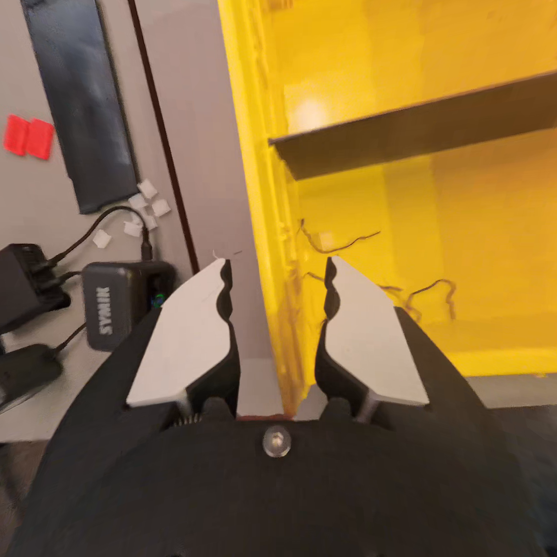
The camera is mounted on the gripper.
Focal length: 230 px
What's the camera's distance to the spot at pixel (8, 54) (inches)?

Around 9.2 inches.

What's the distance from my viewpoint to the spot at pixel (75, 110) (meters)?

Approximately 0.229 meters.

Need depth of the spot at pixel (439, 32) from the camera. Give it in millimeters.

164 millimeters, roughly.

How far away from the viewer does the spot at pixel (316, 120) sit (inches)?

Its depth is about 7.3 inches.

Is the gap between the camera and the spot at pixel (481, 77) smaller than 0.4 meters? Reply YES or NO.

YES

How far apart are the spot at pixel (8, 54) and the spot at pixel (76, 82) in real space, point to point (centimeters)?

approx 8.5 centimeters

